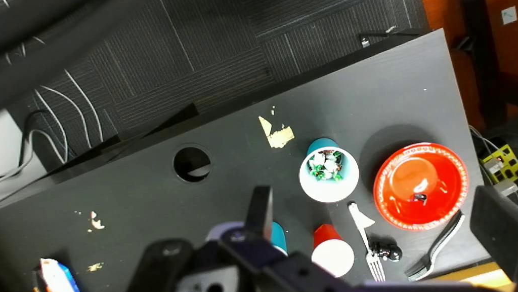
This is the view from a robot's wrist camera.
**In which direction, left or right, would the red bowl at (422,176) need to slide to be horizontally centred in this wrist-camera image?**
Left.

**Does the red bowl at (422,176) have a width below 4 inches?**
No.

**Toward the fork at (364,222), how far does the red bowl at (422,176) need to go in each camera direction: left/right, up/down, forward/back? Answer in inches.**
Left: 4.5 inches, then down: 3.8 inches, then forward: 0.8 inches.

